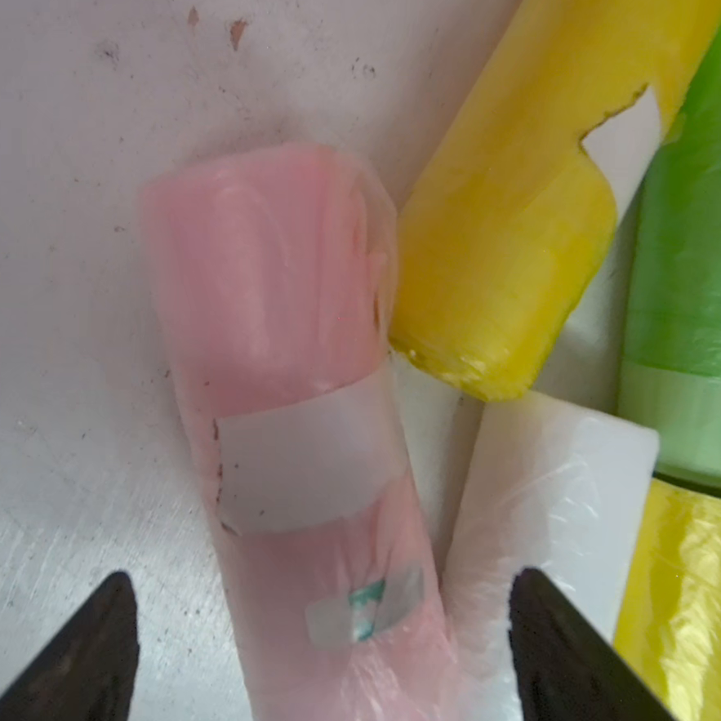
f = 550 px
Quick check: width of the white label @ (311,459)?
Answer:
Around 24 millimeters, I'd say.
From the image, estimate how long the white label @ (311,459) really is.
Answer:
Approximately 40 millimeters.
The white roll @ (562,462) is how far from the yellow roll @ (529,180)?
Answer:
That's roughly 67 millimeters.
Give me the range from the camera to the white label @ (311,459).
Answer:
It's about 110 millimeters away.
